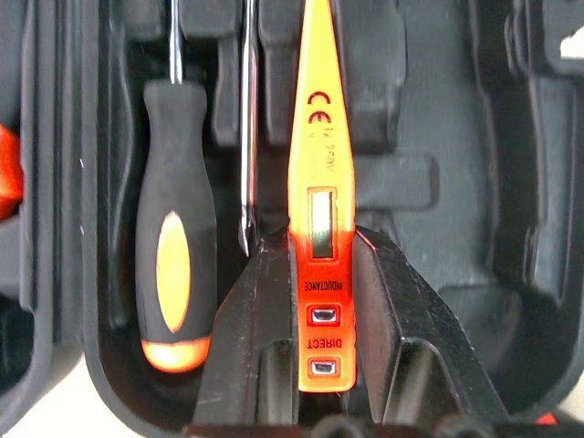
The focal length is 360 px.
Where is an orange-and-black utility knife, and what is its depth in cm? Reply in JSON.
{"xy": [321, 173], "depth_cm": 9.1}
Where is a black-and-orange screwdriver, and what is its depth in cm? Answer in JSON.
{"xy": [177, 223], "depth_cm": 9.4}
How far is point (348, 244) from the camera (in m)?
0.091
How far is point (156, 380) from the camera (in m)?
0.098
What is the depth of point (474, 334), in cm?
11.1
